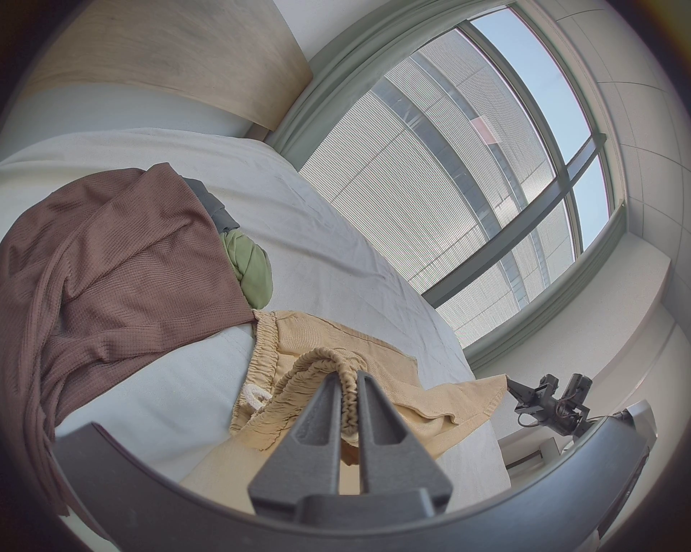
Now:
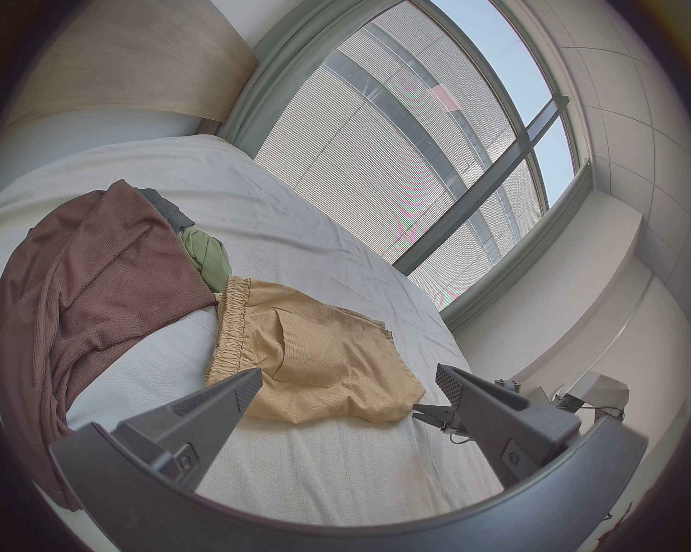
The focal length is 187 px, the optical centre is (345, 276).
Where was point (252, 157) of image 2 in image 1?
[296, 170]
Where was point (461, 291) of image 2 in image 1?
[484, 331]
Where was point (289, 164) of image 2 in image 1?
[333, 181]
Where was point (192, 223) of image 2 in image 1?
[237, 226]
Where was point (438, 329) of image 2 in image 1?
[462, 368]
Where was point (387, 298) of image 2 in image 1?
[417, 331]
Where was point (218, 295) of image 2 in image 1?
[257, 313]
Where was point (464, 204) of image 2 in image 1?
[498, 243]
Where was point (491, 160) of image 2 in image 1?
[526, 196]
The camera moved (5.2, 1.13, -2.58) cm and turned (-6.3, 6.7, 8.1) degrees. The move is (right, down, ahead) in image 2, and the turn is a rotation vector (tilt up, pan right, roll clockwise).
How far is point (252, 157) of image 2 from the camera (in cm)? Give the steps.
Same point in image 1: (296, 170)
Lens distortion: too large to triangulate
Estimated depth ≈ 88.9 cm
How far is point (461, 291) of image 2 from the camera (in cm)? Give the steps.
Same point in image 1: (484, 331)
Lens distortion: too large to triangulate
Estimated depth ≈ 171.6 cm
